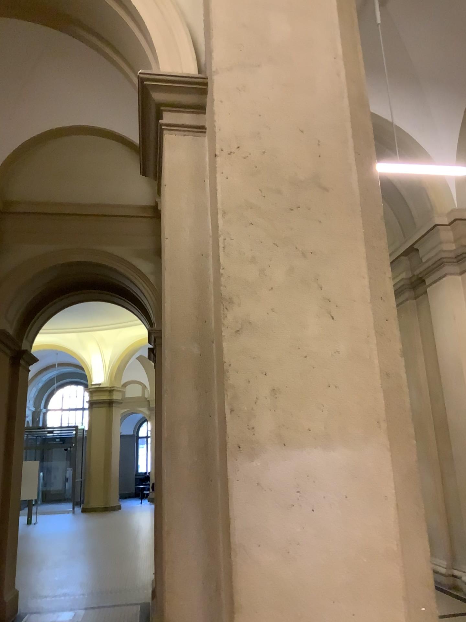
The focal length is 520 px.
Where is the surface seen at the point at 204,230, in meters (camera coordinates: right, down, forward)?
(-0.11, -0.29, 2.01)

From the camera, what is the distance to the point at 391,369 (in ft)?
6.35

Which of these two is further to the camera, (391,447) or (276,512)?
(391,447)

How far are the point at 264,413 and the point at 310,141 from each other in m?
1.03

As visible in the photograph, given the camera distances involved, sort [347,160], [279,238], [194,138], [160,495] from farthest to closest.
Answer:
[194,138], [347,160], [279,238], [160,495]

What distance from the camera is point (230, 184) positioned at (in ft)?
6.12

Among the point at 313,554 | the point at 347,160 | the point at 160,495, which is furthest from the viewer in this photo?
the point at 347,160

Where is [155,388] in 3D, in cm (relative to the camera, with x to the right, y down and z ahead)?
(-27, 30, 182)

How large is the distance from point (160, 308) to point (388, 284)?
0.92 meters

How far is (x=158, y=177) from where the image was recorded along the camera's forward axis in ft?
6.66

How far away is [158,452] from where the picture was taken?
1.75 m

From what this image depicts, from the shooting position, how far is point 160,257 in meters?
1.94

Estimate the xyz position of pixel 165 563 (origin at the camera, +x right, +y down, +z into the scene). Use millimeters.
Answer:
(-218, 845, 1687)

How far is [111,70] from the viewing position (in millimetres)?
2834

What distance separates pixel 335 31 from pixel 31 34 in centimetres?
167

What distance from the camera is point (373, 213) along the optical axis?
2045mm

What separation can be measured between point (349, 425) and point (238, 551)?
52cm

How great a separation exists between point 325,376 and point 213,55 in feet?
4.43

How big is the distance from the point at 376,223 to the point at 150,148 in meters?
0.95

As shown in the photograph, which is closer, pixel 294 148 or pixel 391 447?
pixel 391 447

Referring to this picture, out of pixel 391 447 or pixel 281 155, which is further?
pixel 281 155

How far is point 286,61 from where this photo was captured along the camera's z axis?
205cm

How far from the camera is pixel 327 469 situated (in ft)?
5.31
